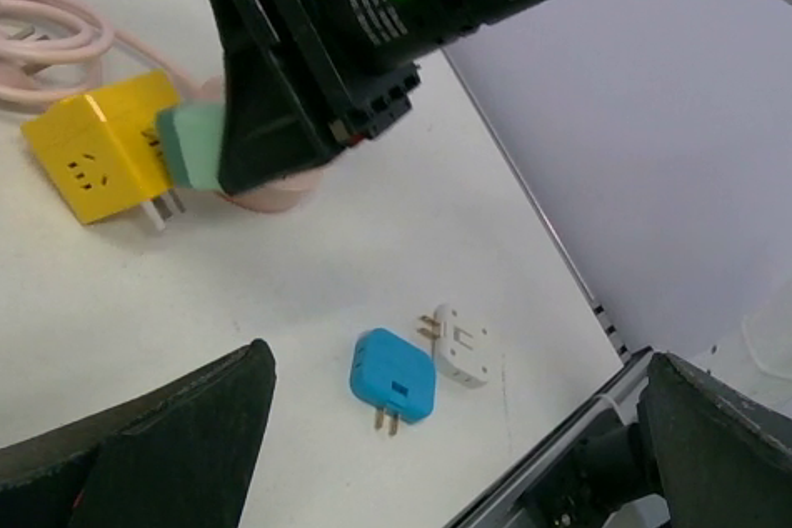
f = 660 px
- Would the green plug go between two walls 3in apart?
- Yes.
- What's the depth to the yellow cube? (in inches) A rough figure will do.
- 13in.
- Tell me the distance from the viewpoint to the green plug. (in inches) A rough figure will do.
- 13in.
